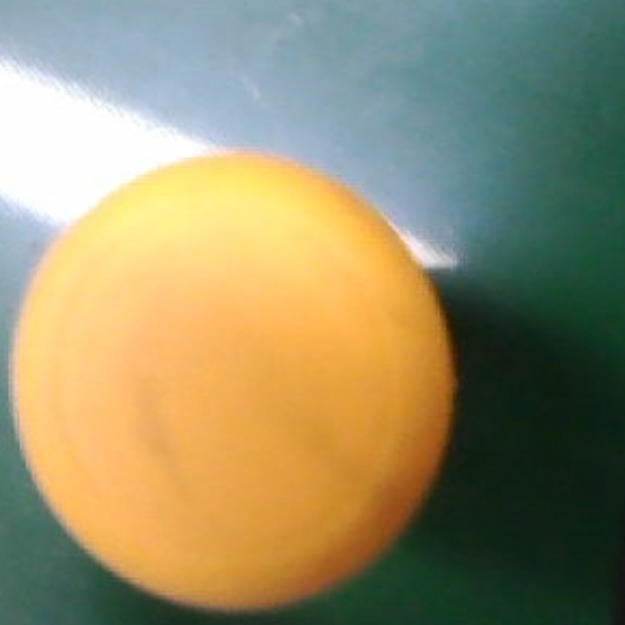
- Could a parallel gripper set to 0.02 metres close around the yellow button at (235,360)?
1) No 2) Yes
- 1
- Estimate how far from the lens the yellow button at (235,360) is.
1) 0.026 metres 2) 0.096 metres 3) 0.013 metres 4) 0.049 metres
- 2
